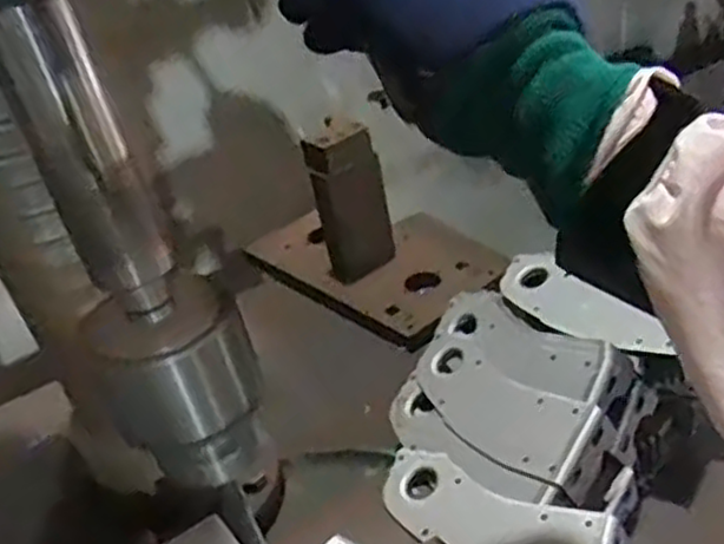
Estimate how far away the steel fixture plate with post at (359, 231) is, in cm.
88.8
